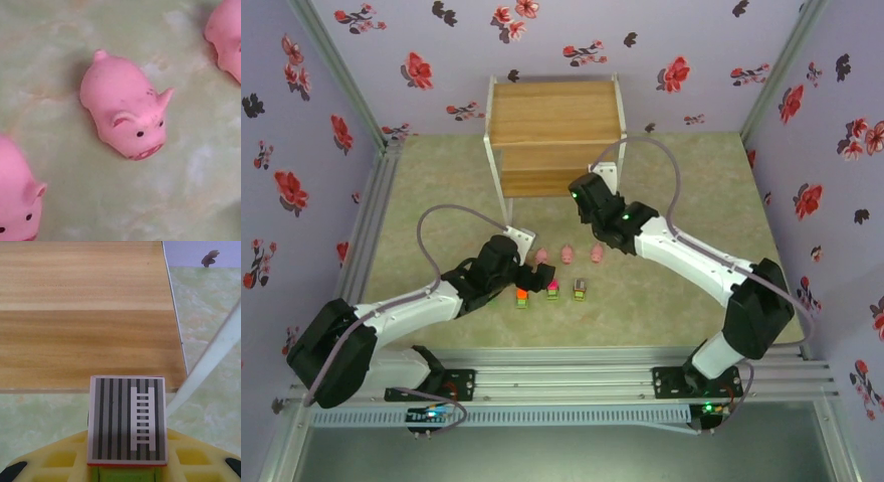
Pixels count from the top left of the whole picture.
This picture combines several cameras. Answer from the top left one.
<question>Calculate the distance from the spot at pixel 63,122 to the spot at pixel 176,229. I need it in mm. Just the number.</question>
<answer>69</answer>
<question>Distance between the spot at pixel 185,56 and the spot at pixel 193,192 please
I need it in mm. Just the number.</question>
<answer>74</answer>
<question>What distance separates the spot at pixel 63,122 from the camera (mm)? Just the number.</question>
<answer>208</answer>
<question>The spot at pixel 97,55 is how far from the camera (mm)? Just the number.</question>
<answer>203</answer>
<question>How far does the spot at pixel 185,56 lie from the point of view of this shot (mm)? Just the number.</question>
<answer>243</answer>
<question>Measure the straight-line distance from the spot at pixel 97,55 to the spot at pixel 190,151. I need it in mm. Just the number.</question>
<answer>64</answer>
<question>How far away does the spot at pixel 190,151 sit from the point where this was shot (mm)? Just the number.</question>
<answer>219</answer>
